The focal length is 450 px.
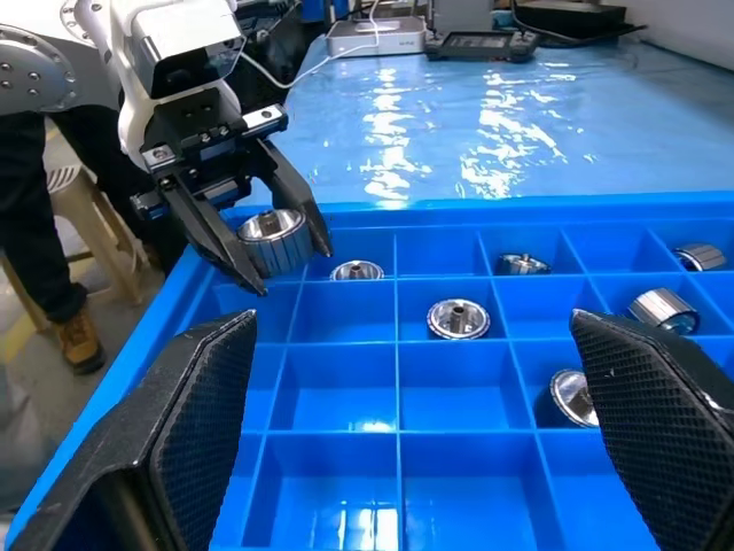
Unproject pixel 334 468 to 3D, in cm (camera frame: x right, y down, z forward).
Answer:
(-1.1, 8.2, 19.3)

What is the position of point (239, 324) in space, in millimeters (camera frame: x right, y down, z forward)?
(-25, 10, 93)

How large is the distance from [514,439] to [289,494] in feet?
0.317

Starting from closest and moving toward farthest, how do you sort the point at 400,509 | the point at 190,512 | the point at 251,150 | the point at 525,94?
the point at 190,512 → the point at 400,509 → the point at 251,150 → the point at 525,94

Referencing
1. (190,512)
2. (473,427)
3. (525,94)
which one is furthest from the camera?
(525,94)

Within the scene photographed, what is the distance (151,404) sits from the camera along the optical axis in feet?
0.215

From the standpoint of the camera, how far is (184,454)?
0.214 feet

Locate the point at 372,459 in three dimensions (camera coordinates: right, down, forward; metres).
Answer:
(0.005, 0.076, 0.189)

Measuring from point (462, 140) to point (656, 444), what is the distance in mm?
487

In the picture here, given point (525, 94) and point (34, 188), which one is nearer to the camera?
point (525, 94)

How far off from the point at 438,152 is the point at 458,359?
329 mm

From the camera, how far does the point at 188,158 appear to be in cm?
23.0

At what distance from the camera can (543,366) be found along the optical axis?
21.7 centimetres

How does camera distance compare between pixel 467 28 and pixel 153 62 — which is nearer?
pixel 153 62

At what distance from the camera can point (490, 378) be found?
0.225 m

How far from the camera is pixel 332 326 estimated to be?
262 millimetres

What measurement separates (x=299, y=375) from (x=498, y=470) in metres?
0.102

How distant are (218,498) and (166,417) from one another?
0.069ft

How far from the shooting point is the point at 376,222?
0.924 feet

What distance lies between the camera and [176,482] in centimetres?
6.2

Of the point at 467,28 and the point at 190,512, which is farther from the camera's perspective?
the point at 467,28

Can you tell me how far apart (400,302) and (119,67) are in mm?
190

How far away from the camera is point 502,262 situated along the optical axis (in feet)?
0.909
